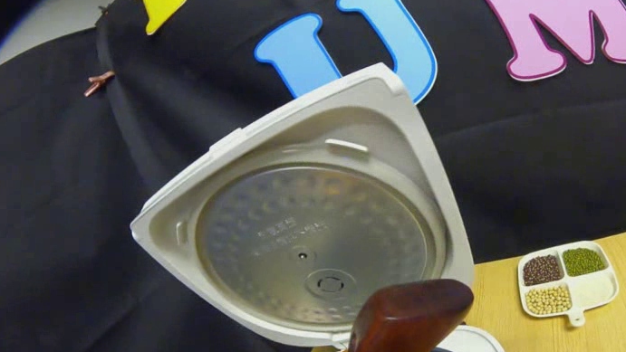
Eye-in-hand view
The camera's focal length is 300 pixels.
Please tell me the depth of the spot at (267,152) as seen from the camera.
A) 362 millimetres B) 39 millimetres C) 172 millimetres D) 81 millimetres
C) 172 millimetres
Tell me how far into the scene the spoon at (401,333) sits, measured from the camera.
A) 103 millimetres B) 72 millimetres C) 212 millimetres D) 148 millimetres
B) 72 millimetres
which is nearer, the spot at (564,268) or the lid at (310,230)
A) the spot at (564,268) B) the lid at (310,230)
B) the lid at (310,230)
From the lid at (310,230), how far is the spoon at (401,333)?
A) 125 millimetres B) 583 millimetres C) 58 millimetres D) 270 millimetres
A) 125 millimetres
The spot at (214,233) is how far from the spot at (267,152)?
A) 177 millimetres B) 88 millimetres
B) 88 millimetres
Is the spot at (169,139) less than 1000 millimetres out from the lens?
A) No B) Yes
B) Yes
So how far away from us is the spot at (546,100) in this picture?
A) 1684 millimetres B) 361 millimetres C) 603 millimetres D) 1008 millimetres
B) 361 millimetres
